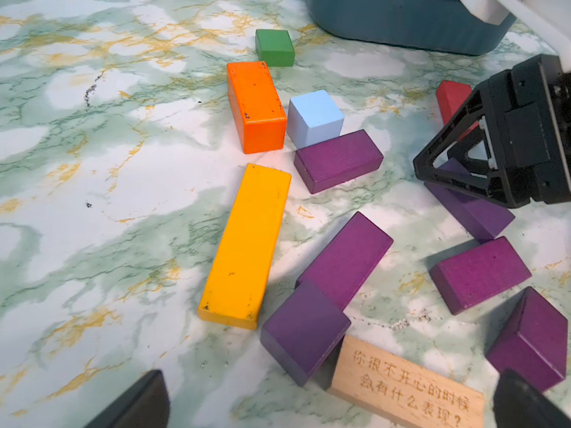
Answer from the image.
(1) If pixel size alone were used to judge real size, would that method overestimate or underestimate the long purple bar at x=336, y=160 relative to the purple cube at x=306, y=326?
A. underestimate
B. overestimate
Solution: A
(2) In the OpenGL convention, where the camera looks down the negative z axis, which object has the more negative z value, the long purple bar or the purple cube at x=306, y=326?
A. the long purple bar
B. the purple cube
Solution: A
